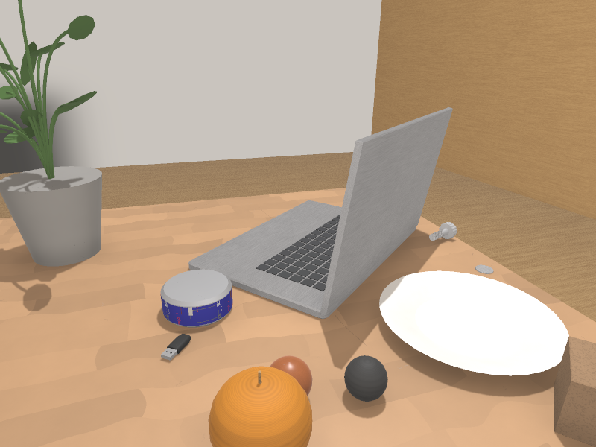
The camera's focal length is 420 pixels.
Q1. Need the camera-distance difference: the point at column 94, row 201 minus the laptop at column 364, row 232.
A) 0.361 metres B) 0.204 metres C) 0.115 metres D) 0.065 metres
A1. C)

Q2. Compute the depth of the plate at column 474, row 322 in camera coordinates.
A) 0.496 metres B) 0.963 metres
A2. A)

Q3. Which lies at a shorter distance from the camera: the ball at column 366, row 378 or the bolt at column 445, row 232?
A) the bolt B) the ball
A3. B)

